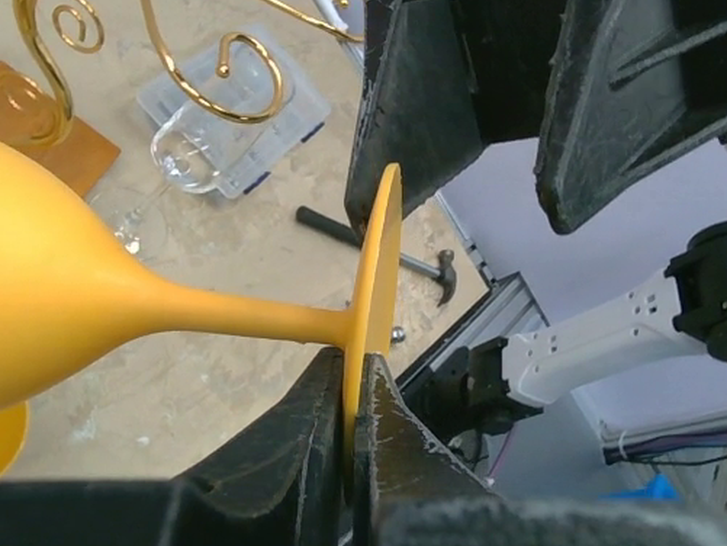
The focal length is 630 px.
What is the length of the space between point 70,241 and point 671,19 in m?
0.15

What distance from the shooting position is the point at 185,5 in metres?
0.72

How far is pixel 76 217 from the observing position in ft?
0.46

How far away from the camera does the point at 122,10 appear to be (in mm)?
659

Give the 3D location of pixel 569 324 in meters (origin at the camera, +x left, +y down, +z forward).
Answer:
(-0.190, 0.047, 0.569)

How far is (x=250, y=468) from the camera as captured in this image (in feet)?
0.26

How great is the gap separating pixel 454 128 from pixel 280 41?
0.68 metres

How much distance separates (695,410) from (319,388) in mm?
909

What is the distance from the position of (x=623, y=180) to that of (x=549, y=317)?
2.802ft

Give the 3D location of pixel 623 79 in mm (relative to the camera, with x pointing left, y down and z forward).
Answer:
(-59, -44, 138)

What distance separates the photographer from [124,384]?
1.722 feet

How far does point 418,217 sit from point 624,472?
51.3 centimetres

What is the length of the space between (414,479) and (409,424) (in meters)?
0.02

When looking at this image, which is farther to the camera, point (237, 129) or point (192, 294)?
point (237, 129)

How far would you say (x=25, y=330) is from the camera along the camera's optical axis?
131 mm

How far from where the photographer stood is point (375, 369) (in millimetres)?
126

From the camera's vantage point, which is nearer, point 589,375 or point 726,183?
point 589,375

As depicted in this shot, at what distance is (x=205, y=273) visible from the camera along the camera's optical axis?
61.1 centimetres

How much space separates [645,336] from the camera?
0.49 metres

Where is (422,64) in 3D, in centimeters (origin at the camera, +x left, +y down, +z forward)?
(-1.7, -5.9, 17.4)

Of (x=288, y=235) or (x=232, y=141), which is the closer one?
(x=232, y=141)

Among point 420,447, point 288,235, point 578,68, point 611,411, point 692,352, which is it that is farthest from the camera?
point 611,411

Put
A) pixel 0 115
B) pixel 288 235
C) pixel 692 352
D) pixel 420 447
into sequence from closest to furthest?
pixel 420 447, pixel 692 352, pixel 0 115, pixel 288 235
